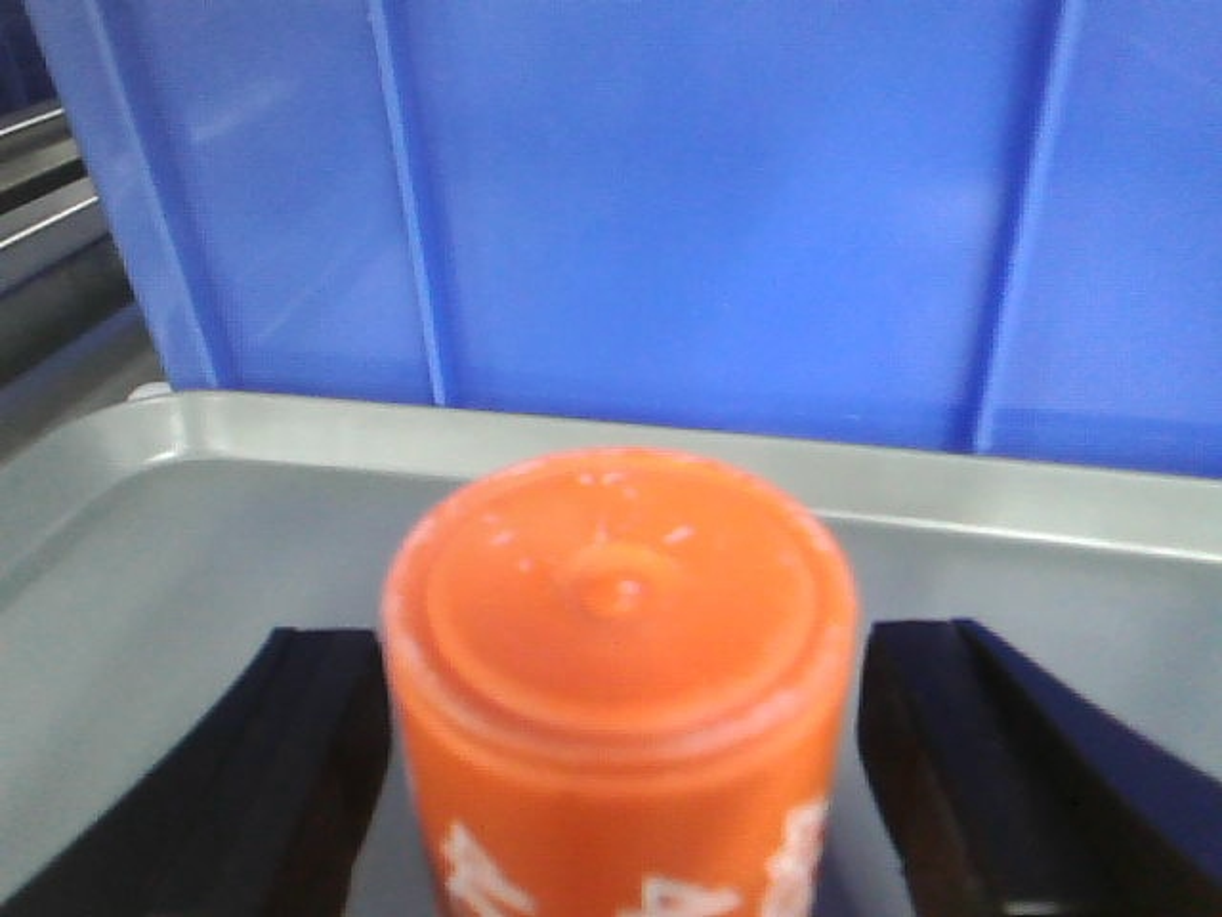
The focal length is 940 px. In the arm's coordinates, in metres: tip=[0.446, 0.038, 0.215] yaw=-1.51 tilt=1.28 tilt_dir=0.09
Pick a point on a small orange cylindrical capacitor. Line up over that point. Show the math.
Small orange cylindrical capacitor: at (621, 652)
Going straight down, the gripper lands at: (611, 662)
Gap right in the image ≈ 0.003 m
Gap up in the image ≈ -0.020 m
Image right, in the arm's axes = (cos(yaw), sin(yaw)) = (cos(-1.51), sin(-1.51)) = (0.061, -0.998)
Image up, in the arm's axes = (-sin(yaw), cos(yaw)) = (0.998, 0.061)
Move = gap right · image right + gap up · image up = 0.003 · (0.061, -0.998) + (-0.020) · (0.998, 0.061) = (-0.020, -0.004) m
Target = tip + move = (0.446, 0.038) + (-0.020, -0.004) = (0.426, 0.034) m
Distance to move = √((-0.020)² + (-0.004)²) = 0.02040 m
Lined up before the move (within 0.02 m)? 0.02040 ≥ 0.02, so no
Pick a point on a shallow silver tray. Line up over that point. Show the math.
Shallow silver tray: at (231, 497)
Going straight down, the gripper lands at: (611, 662)
Gap right in the image ≈ -0.104 m
Gap up in the image ≈ 0.109 m
Image right, in the arm's axes = (cos(yaw), sin(yaw)) = (cos(-1.51), sin(-1.51)) = (0.061, -0.998)
Image up, in the arm's axes = (-sin(yaw), cos(yaw)) = (0.998, 0.061)
Move = gap right · image right + gap up · image up = -0.104 · (0.061, -0.998) + 0.109 · (0.998, 0.061) = (0.102, 0.110) m
Target = tip + move = (0.446, 0.038) + (0.102, 0.110) = (0.548, 0.148) m
Distance to move = √(0.102² + 0.110²) = 0.150 m
Lined up before the move (within 0.02 m)? 0.150 ≥ 0.02, so no
